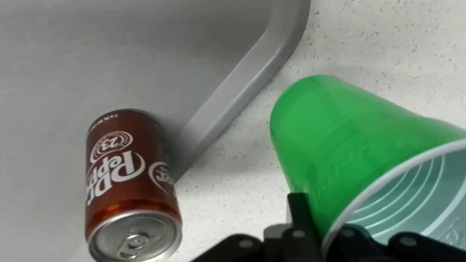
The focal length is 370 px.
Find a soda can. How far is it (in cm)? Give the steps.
Pixel: (132, 218)
Edges: (86, 189), (173, 189)
Apparent size = 173 - 86 = 87 px
True size ≈ 5.2 cm
Depth = focal length · true size / apparent size = 370 · 5.2 / 87 = 22.1 cm
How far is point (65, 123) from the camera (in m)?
0.268
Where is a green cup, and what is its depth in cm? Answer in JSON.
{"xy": [423, 184], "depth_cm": 18.7}
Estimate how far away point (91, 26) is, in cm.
22.9
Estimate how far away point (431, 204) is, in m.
0.184
